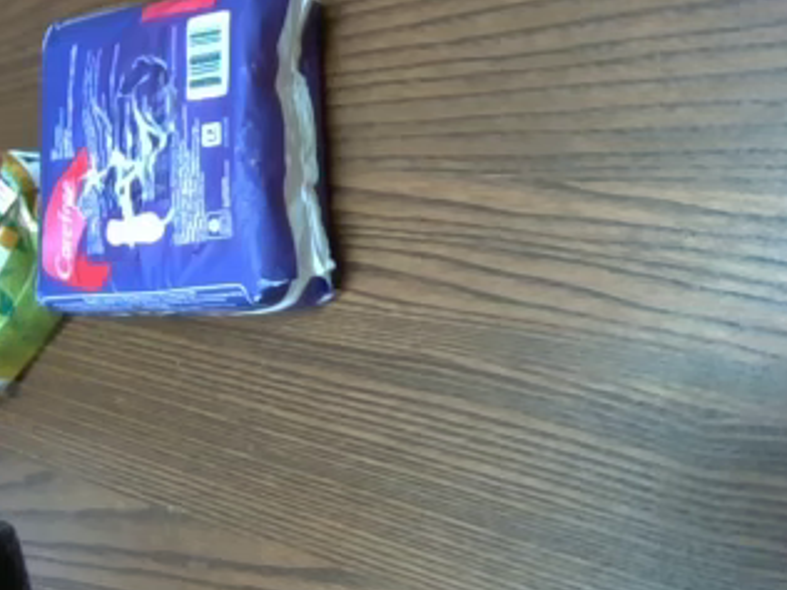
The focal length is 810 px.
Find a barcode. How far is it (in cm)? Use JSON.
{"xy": [207, 26], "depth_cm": 30.4}
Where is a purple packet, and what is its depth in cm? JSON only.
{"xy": [180, 143], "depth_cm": 30.6}
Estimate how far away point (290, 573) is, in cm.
34.2
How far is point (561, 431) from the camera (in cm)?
29.1
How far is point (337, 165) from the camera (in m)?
0.343
